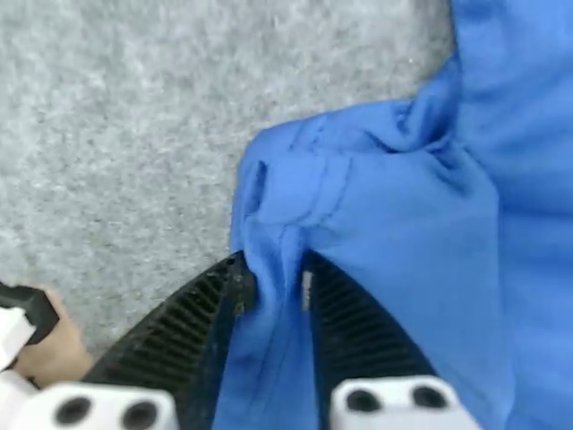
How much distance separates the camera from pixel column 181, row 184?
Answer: About 11.3 centimeters.
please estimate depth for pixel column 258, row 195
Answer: About 10.8 centimeters.
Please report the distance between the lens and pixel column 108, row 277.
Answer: About 12.9 centimeters.
